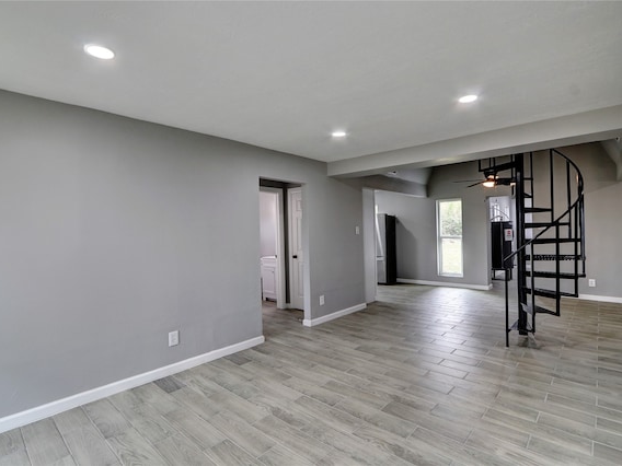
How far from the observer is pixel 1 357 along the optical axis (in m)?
2.45

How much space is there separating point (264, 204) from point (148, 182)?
11.2ft

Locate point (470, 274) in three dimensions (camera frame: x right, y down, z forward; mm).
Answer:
(3683, 946, 7493)

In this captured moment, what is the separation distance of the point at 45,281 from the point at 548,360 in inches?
181

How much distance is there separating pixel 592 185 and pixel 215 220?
6.45 metres

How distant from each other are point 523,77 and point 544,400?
245 centimetres

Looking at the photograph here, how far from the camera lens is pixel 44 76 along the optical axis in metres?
2.28

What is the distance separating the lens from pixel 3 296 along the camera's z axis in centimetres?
246

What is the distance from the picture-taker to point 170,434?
7.64 feet

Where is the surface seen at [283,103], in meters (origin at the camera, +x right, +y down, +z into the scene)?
(-0.23, -1.07, 2.75)

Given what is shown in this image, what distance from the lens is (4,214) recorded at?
97.7 inches

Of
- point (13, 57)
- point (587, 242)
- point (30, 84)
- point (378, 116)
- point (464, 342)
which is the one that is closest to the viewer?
point (13, 57)

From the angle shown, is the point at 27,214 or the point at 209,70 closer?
the point at 209,70

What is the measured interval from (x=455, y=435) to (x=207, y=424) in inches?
67.6

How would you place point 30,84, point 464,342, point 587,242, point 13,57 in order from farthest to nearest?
point 587,242 → point 464,342 → point 30,84 → point 13,57

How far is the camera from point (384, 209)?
356 inches

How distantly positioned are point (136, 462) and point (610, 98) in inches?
172

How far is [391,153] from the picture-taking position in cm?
436

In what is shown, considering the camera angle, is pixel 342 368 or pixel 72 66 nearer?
pixel 72 66

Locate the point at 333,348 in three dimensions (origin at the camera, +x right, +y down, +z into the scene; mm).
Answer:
(270, 1356, 3892)

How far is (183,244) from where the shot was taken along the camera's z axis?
344 cm

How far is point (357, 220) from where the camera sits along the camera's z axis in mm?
5725
